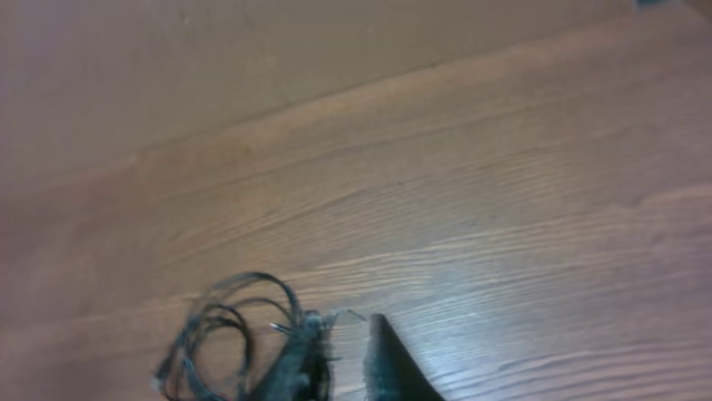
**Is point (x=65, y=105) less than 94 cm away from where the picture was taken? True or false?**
True

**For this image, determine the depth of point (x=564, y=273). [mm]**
442 mm

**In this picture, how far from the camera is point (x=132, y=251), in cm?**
65.6 cm

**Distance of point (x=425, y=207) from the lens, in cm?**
54.4 cm

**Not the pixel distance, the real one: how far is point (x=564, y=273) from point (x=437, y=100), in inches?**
14.2 in

